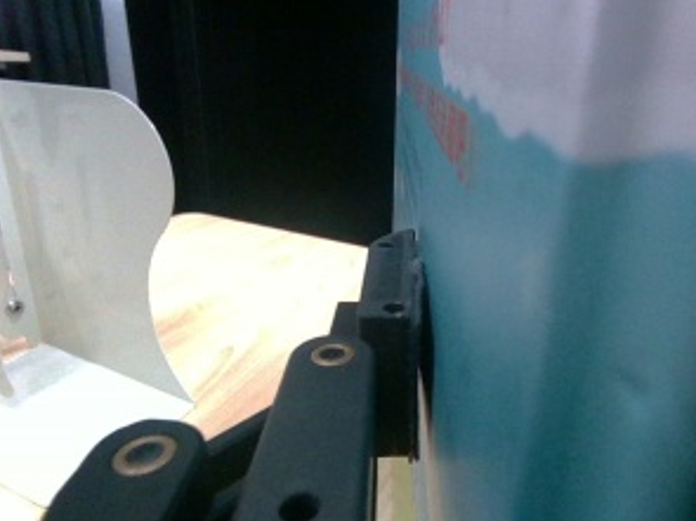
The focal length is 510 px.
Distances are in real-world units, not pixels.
(1) What distance separates the spot at pixel (343, 128) from the spot at pixel (187, 180)? Tell me briefly.
Solution: 0.51 meters
(2) Please report the distance between the lens and the spot at pixel (343, 128). Tell me briefly.
Solution: Maybe 1.15 meters.
(3) How far does the spot at pixel (232, 380) lie from the point of view of this shot? Tell me briefly.
Solution: 0.33 meters from the camera.
(4) distance the spot at pixel (305, 109) and the spot at pixel (1, 53)
Tell me briefly.
Solution: I'd say 0.81 meters.
(5) Work out how far the spot at pixel (305, 109) is from the camera's viewpoint. Tell me briefly.
Solution: 1.22 meters from the camera.
(6) How far does the camera sit from the spot at pixel (244, 50)? Tell me briefly.
Solution: Around 1.30 meters.
(7) The spot at pixel (1, 53) is how far from the camera? Tell me briefly.
Solution: The camera is 1.39 meters from the spot at pixel (1, 53).
(8) Camera-to-spot at pixel (187, 180) range? Tell me briefly.
Solution: Close to 1.44 meters.
